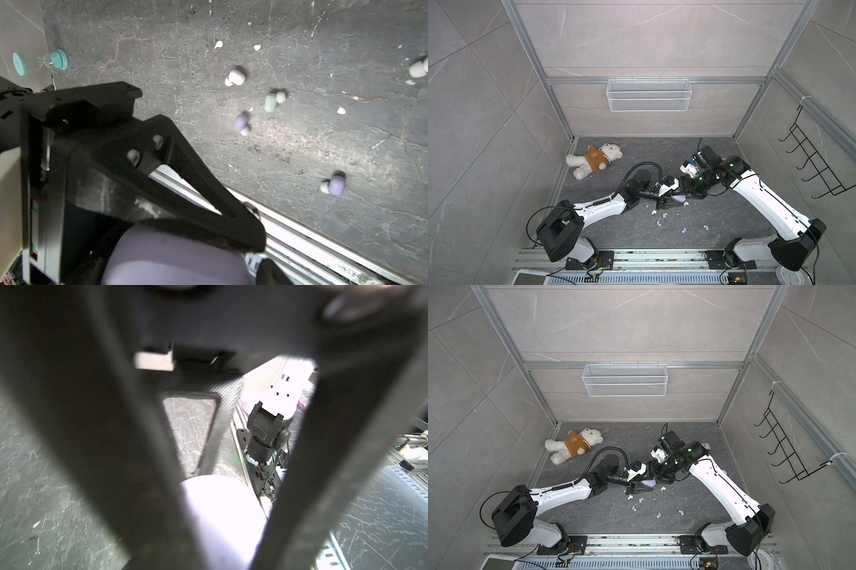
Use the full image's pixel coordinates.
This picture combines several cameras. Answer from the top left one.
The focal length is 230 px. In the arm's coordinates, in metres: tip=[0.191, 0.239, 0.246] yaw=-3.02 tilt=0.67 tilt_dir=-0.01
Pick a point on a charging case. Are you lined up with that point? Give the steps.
Charging case: pixel (177, 279)
Where the gripper would land, going straight down: (180, 268)
Gap right in the image: about 0.007 m
Gap up in the image: about 0.009 m (measured parallel to the ground, though from here the point appears below the landing spot)
Image right, in the arm's axes = (cos(yaw), sin(yaw)) = (cos(-3.02), sin(-3.02)) = (-0.993, -0.121)
Image up, in the arm's axes = (-sin(yaw), cos(yaw)) = (0.121, -0.993)
Move = gap right * image right + gap up * image up = 0.007 * (-0.993, -0.121) + 0.009 * (0.121, -0.993) = (-0.006, -0.010) m
New position = tip + move = (0.191, 0.239) + (-0.006, -0.010) = (0.185, 0.229) m
Length of the move = sqrt((-0.006)^2 + (-0.010)^2) = 0.012 m
Lined up (within 0.02 m)? 0.012 < 0.02, so yes
